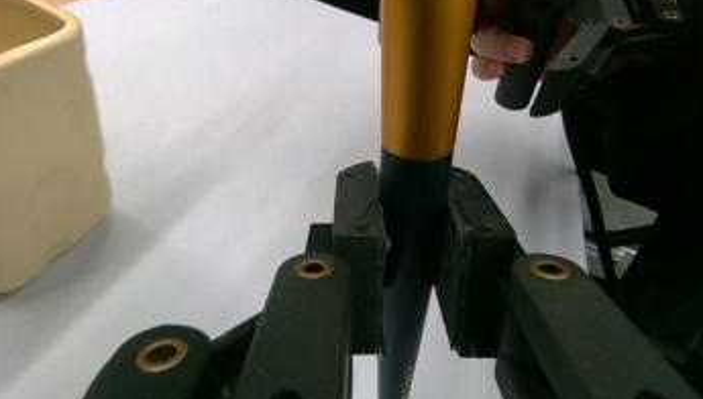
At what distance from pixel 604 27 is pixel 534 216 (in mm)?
195

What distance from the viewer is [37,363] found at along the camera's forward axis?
192 mm

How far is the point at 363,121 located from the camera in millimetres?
382

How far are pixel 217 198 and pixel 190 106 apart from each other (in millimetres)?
102

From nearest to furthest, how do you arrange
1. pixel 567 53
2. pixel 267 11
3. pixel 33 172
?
pixel 567 53
pixel 33 172
pixel 267 11

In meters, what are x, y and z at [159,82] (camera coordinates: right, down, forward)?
(-0.154, -0.095, 0.358)

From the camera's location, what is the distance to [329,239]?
89mm

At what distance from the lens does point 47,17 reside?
0.613ft

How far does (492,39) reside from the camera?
251mm

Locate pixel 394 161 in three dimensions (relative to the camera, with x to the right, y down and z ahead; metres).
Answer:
(0.008, -0.007, 0.085)

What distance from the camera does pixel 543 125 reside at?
450 mm

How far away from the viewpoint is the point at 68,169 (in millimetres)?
201

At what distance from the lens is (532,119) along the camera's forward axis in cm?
45.4

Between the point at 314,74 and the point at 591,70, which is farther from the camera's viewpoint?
the point at 314,74

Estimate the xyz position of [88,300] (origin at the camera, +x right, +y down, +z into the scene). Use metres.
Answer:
(-0.128, 0.049, 0.216)

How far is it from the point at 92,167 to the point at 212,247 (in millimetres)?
74

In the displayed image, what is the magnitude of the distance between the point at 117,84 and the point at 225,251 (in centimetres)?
18.5

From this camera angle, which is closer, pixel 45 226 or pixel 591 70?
pixel 591 70

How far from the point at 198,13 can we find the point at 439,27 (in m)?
0.46

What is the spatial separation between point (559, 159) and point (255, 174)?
0.28 meters

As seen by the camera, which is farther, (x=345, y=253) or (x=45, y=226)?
(x=45, y=226)

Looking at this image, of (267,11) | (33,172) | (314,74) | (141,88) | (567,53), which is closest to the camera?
(567,53)

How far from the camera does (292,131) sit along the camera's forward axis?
0.35 meters
